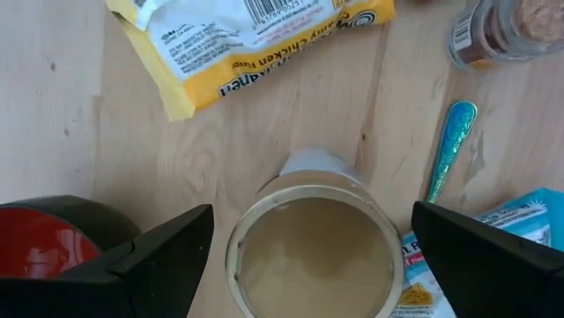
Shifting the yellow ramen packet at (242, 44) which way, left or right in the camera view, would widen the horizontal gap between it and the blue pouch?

Left

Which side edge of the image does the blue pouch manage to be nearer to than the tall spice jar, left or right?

Right

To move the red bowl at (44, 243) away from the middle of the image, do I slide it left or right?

Left

